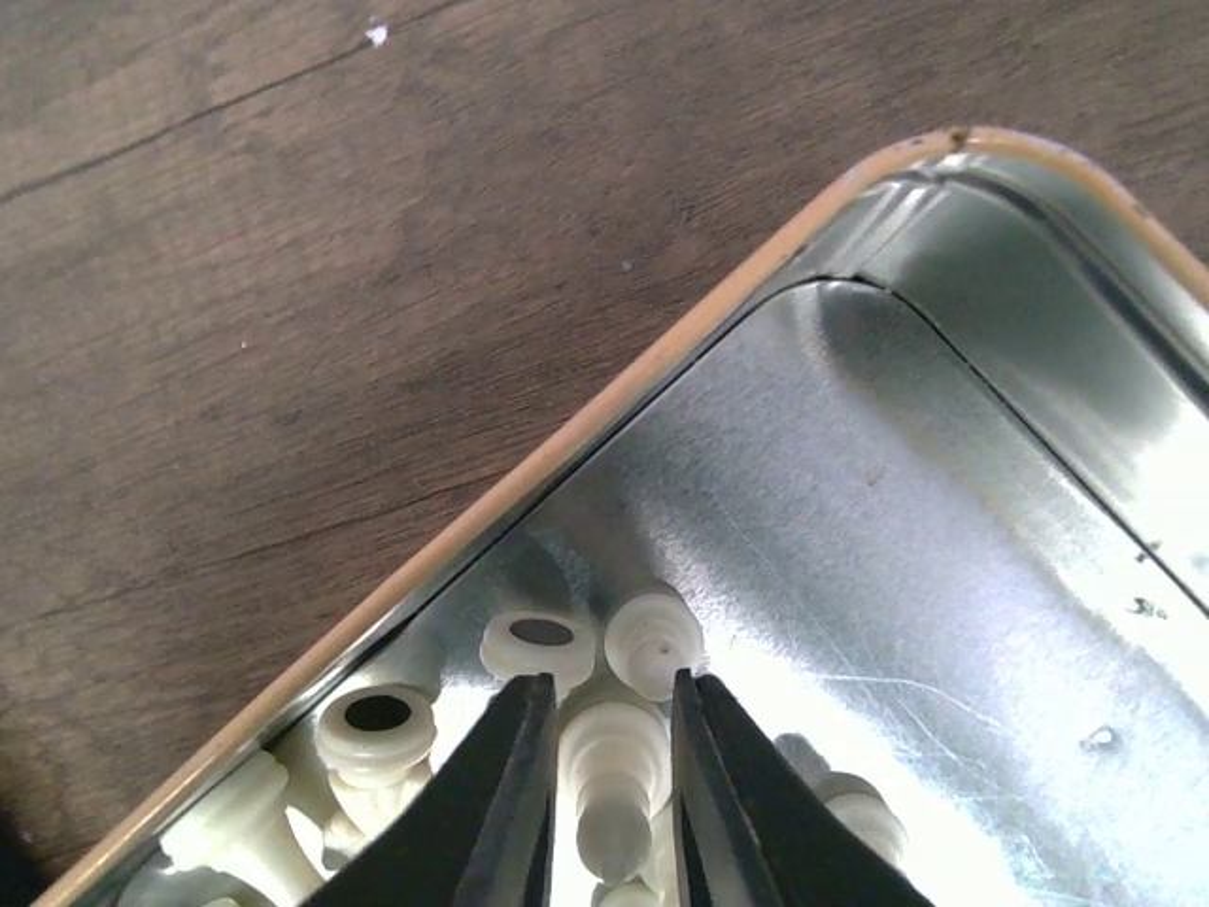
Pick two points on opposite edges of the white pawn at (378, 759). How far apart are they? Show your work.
Physical span ≈ 1.7 cm
Opposite edges: (329, 777), (434, 739)
Span in the image = sqrt((434 - 329)^2 + (777 - 739)^2) = 112 px
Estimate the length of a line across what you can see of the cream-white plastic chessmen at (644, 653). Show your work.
Physical span ≈ 1.5 cm
Opposite edges: (620, 678), (688, 610)
Span in the image = sqrt((688 - 620)^2 + (678 - 610)^2) = 96 px
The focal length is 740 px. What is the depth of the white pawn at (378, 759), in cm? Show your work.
Depth = focal length * physical span / span in the image = 740 * 1.7 / 112 = 11.2 cm
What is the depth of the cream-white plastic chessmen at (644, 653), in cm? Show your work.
Depth = focal length * physical span / span in the image = 740 * 1.5 / 96 = 11.6 cm
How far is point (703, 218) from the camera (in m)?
0.13
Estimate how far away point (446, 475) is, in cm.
13.1
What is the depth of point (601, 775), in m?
0.12
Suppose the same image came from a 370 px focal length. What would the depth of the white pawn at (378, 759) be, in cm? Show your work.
Depth = focal length * physical span / span in the image = 370 * 1.7 / 112 = 5.6 cm
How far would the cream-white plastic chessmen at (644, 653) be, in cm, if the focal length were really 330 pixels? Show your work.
Depth = focal length * physical span / span in the image = 330 * 1.5 / 96 = 5.2 cm
